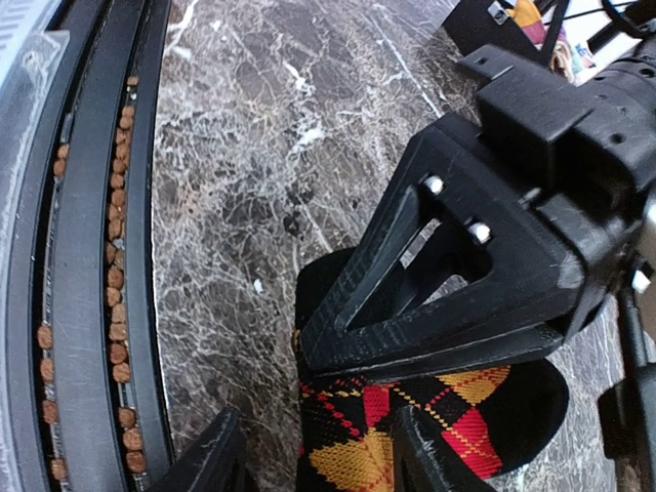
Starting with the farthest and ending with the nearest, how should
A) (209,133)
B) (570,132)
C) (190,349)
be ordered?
(209,133), (190,349), (570,132)

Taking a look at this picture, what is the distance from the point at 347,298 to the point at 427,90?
9.09 inches

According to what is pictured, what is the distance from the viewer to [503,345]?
100 millimetres

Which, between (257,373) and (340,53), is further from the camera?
(340,53)

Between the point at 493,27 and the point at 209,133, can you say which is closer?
the point at 209,133

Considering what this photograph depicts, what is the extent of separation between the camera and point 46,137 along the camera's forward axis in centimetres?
12.1

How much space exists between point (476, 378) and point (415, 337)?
3.85 inches

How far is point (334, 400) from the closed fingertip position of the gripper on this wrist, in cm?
1.3

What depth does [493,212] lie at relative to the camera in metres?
0.073

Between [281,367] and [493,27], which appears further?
[493,27]

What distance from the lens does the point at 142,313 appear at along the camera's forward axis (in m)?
0.116

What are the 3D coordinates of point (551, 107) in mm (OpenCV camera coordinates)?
(52, -31, 62)

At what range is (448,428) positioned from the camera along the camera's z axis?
13.7cm

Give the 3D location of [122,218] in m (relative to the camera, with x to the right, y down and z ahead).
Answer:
(-0.082, -0.012, 0.131)

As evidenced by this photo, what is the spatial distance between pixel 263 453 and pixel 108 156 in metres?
0.138

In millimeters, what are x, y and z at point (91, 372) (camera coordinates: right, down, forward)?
(-79, 44, 100)

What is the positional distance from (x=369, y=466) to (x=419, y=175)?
0.296 feet

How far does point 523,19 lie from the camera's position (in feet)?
1.005

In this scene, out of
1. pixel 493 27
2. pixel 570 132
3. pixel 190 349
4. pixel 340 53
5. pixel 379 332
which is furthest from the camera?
pixel 493 27

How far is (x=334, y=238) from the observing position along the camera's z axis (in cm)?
16.3

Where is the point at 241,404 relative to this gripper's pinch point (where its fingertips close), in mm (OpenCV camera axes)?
(-29, 6, 24)

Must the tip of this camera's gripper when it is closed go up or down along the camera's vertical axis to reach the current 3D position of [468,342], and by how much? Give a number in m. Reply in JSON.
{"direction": "up", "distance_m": 0.027}

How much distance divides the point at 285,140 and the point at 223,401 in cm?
12.7

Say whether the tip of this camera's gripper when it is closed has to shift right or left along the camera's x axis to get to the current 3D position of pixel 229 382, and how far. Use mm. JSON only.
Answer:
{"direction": "left", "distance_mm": 33}

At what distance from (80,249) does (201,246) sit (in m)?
0.050

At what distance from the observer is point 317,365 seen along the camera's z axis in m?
0.098

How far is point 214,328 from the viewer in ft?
0.411
